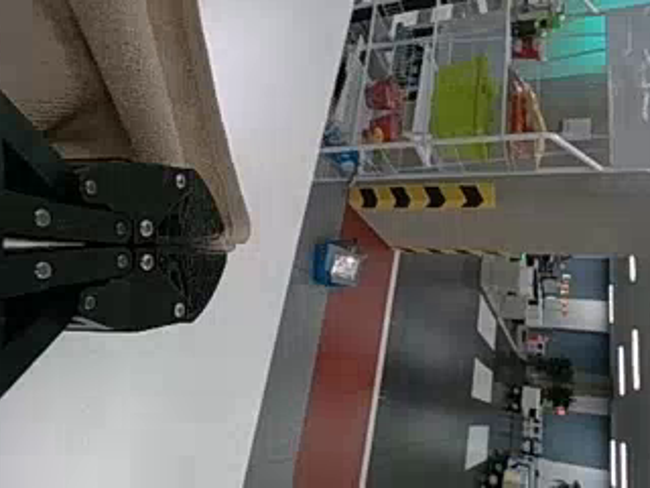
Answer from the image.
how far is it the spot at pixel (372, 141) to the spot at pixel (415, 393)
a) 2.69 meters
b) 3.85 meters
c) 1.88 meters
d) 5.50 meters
a
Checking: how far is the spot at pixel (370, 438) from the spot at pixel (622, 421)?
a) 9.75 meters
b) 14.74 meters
a
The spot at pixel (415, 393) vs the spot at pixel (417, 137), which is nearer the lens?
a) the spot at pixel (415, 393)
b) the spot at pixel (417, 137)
b
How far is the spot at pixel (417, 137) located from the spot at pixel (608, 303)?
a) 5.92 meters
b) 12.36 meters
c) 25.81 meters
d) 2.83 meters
b
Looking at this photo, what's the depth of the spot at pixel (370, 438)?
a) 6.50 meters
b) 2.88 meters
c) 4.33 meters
b
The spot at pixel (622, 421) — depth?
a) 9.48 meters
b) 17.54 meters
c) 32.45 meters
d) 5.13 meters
a
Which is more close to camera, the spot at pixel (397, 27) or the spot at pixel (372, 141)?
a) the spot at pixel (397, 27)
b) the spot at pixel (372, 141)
b
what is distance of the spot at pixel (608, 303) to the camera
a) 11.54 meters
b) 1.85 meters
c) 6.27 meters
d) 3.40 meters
a
